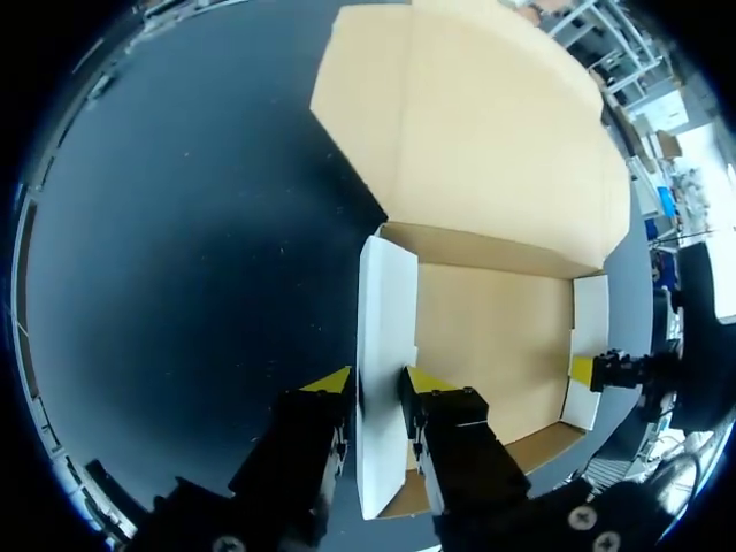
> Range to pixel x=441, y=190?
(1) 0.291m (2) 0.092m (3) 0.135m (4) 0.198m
2
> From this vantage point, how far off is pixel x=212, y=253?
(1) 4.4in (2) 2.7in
1
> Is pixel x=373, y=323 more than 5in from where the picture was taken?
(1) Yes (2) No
2
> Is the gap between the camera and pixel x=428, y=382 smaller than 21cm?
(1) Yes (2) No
1
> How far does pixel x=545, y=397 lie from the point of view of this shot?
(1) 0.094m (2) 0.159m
2
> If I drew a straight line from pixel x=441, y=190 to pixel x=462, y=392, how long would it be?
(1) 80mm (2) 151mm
1
